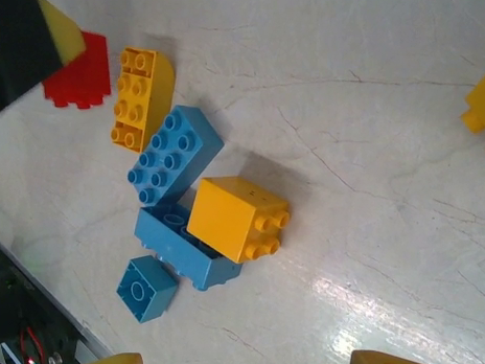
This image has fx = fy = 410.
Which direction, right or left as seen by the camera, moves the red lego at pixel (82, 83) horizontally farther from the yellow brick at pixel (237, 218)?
Left

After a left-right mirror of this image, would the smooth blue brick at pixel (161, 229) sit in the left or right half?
Right

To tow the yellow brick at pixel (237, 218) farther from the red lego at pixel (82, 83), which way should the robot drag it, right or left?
Right

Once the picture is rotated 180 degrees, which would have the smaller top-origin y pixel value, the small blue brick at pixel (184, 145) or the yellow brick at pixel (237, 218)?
The yellow brick

